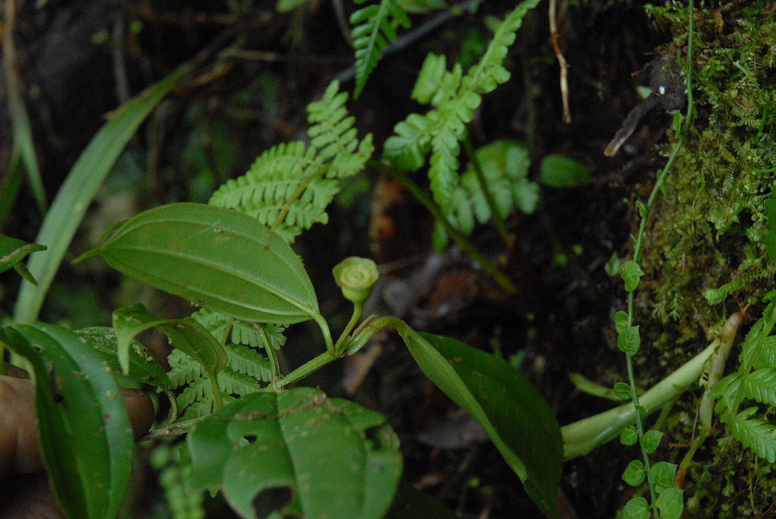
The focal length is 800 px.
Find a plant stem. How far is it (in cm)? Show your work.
Pixel: (627, 412)
Endpoints: (563, 450), (717, 344)
Span in the image = √((717 - 563)² + (450 - 344)²) = 187 px
Real span ≈ 7.5 cm
Distance = focal length · real span / span in the image = 800 · 7.5 / 187 = 32.1 cm
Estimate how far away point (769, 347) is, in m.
0.259
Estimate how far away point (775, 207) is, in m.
0.258
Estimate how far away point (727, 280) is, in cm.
31.0
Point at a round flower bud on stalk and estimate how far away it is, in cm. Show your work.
Pixel: (355, 278)
Endpoints: (355, 256), (356, 303)
Span in the image = √((356 - 355)² + (303 - 256)²) = 47 px
Real span ≈ 1.5 cm
Distance = focal length · real span / span in the image = 800 · 1.5 / 47 = 25.5 cm
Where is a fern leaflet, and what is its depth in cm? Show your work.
Pixel: (300, 171)
Endpoints: (251, 215), (353, 122)
Span in the image = √((353 - 251)² + (215 - 122)²) = 138 px
Real span ≈ 6.2 cm
Distance = focal length · real span / span in the image = 800 · 6.2 / 138 = 35.9 cm
